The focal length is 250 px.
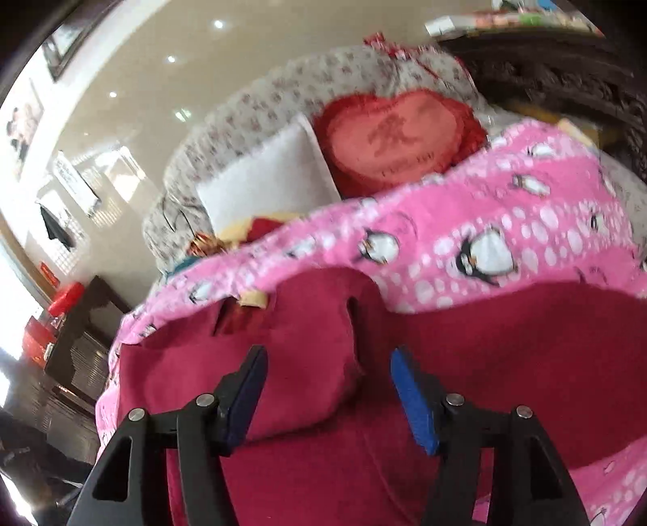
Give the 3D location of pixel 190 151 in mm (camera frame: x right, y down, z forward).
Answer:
(-454, -446, 658)

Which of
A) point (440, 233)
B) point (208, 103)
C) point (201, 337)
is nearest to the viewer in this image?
point (440, 233)

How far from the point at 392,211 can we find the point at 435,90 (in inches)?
23.52

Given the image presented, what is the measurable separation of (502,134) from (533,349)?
423 mm

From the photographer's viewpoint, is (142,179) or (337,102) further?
(142,179)

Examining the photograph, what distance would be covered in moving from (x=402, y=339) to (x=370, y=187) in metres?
0.488

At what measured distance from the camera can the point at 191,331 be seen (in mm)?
298

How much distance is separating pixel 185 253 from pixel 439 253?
797mm

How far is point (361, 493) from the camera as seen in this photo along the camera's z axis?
0.310ft

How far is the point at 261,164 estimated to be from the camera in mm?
582

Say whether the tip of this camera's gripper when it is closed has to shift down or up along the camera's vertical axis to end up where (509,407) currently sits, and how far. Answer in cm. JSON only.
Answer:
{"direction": "down", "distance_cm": 3.1}

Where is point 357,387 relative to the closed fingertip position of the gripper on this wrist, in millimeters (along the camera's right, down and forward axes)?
(18, 25, 11)

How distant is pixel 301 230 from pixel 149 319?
291 millimetres

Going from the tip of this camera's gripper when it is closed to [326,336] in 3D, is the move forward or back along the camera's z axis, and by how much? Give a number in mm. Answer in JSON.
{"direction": "forward", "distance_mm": 40}

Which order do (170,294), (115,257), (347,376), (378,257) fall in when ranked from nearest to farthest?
(347,376)
(378,257)
(170,294)
(115,257)

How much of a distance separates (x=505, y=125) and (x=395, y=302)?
0.642 metres

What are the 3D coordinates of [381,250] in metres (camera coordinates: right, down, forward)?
(0.055, -0.034, 0.239)

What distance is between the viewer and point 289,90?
55.9 centimetres

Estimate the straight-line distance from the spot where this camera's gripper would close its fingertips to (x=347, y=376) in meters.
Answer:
0.024

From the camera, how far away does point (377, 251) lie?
0.242 metres

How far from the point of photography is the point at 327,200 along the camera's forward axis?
583mm

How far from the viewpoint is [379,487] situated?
0.094 m

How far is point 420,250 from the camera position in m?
0.210

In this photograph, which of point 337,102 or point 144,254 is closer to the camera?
point 337,102

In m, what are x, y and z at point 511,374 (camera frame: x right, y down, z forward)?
(0.110, 0.053, 0.111)

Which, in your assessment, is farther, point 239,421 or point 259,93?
point 259,93

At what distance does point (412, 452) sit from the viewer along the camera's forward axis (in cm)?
10.2
